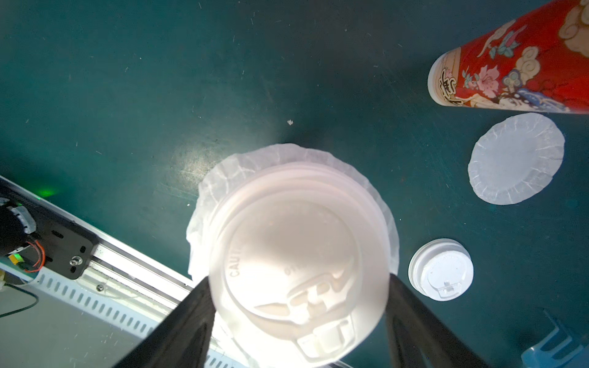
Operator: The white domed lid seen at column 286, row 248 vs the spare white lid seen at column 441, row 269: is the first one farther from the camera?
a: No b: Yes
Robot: a
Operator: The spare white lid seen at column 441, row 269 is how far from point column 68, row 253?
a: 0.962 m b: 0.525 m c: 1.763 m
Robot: b
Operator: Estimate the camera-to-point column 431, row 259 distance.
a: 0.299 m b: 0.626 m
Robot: a
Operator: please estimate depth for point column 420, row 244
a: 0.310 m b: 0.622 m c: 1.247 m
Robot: a
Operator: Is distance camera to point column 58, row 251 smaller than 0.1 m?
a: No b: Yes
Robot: a
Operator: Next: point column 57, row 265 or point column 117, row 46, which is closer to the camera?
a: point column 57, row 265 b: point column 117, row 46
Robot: b
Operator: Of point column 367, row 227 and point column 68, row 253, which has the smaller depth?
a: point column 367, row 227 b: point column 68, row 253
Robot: a
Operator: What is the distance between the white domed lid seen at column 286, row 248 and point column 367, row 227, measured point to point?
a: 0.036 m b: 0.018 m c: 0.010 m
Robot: a
